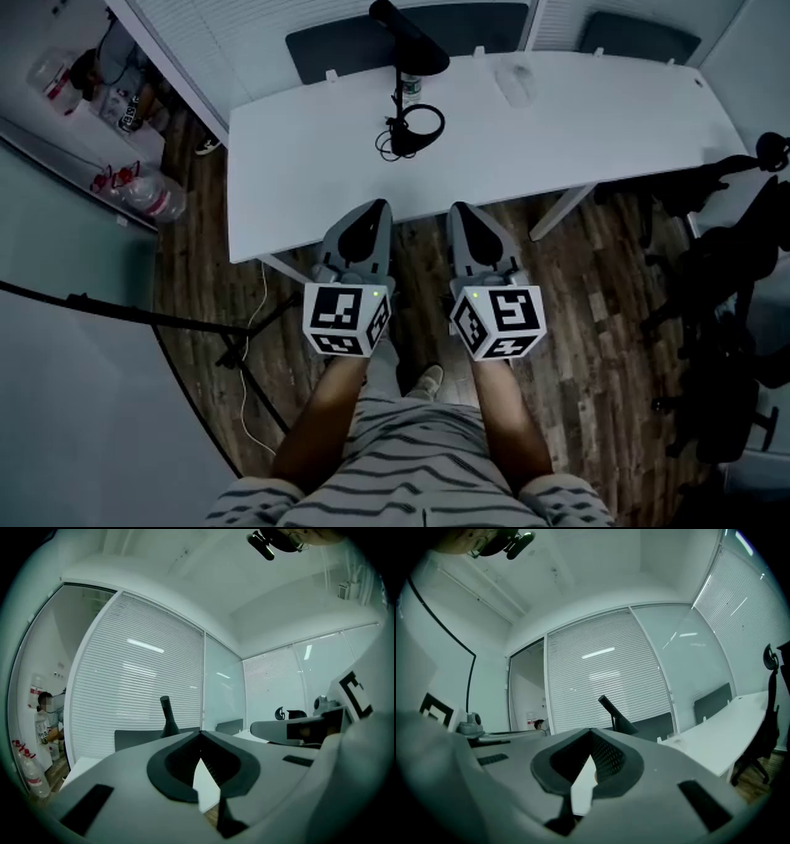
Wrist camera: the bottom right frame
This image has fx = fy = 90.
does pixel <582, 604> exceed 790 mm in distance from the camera Yes.
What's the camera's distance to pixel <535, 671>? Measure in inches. 74.0 in.
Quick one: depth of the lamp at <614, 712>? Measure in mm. 464 mm.
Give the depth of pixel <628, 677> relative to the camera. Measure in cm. 86.3 cm.
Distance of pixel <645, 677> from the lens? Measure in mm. 821 mm.
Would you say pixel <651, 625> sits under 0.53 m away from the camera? No.
